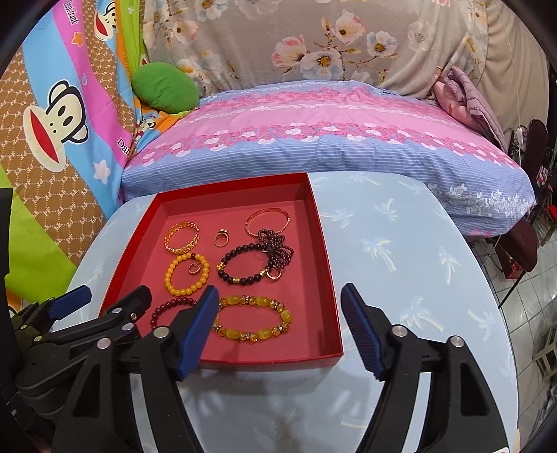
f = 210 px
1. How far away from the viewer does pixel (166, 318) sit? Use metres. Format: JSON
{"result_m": 0.207}
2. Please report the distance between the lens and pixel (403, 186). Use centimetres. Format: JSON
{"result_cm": 33.0}
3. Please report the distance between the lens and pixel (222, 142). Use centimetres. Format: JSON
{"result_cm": 45.3}
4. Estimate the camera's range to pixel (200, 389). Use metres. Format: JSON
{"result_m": 0.153}
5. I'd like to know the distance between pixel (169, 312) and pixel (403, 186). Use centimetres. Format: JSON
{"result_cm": 40.2}
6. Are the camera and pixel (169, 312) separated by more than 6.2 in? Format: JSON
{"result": true}
